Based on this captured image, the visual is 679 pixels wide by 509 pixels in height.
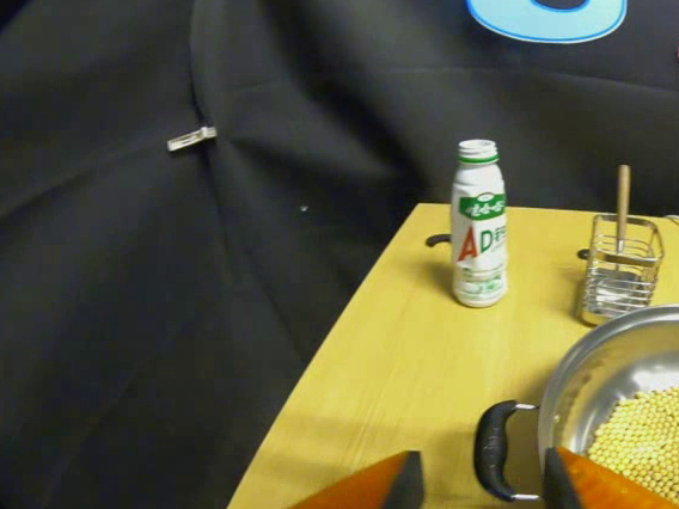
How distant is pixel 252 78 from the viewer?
646 millimetres

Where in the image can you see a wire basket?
(622, 268)

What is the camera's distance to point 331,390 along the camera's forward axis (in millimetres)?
341

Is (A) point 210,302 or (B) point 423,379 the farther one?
(A) point 210,302

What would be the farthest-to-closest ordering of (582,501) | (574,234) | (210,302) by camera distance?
(210,302) → (574,234) → (582,501)

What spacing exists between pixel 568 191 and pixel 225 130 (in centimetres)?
65.1

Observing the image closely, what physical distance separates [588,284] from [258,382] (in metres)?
0.693

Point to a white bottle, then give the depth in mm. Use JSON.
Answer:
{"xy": [478, 224], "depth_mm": 362}

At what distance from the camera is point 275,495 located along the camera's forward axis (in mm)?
249

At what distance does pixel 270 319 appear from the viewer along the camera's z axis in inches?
32.60

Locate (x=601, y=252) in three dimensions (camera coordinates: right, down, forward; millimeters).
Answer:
(241, -5, 301)

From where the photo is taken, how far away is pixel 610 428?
20.5 centimetres

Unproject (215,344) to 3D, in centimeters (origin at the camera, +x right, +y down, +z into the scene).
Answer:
(-25.7, 18.6, 72.1)

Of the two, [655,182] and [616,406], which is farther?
[655,182]

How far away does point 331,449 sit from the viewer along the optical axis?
11.03 inches

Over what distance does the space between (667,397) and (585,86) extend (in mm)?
546

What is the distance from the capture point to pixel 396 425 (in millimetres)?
288

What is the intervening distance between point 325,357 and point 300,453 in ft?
0.398

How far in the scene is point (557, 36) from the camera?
457 mm

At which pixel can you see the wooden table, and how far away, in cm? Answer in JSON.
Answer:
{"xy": [386, 369], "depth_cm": 35.1}
